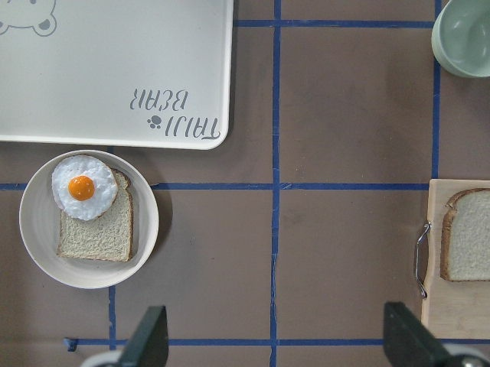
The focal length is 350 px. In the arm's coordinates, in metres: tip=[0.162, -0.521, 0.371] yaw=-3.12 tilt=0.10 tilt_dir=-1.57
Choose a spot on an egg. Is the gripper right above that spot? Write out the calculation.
Egg: pixel (84, 185)
Going straight down, the gripper lands at: (255, 224)
Offset right in the image: about -0.236 m
Offset up in the image: about 0.062 m
Image right, in the arm's axes = (cos(yaw), sin(yaw)) = (cos(-3.12), sin(-3.12)) = (-1.000, -0.022)
Image up, in the arm's axes = (-sin(yaw), cos(yaw)) = (0.022, -1.000)
Move = offset right * image right + offset up * image up = -0.236 * (-1.000, -0.022) + 0.062 * (0.022, -1.000) = (0.237, -0.057) m
New position = tip + move = (0.162, -0.521) + (0.237, -0.057) = (0.399, -0.578) m
Length of the move = sqrt(0.237^2 + (-0.057)^2) = 0.244 m
Lined up (within 0.02 m)? 0.244 >= 0.02, so no
